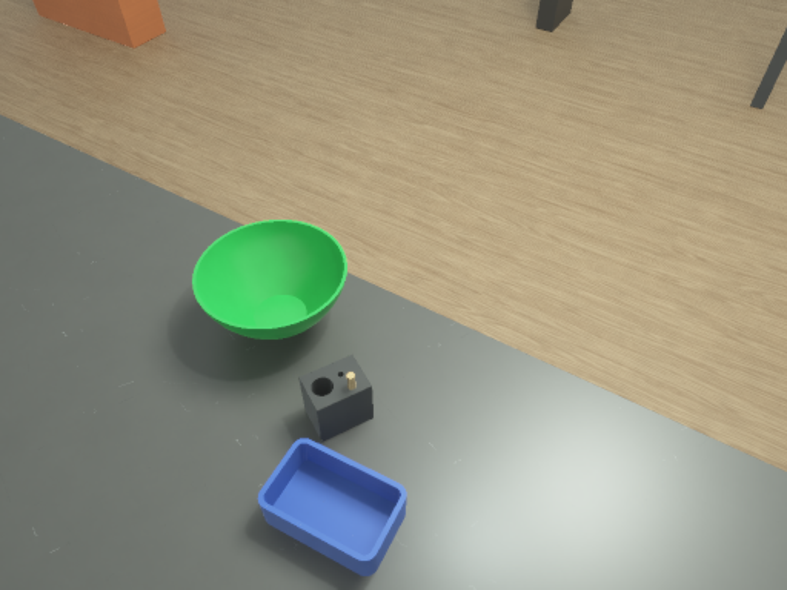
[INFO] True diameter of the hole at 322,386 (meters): 0.02 m
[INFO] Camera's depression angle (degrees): 48 deg
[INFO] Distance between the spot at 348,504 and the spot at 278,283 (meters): 0.31 m
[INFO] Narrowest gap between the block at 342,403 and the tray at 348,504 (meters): 0.02 m
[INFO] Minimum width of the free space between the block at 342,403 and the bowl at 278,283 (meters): 0.05 m
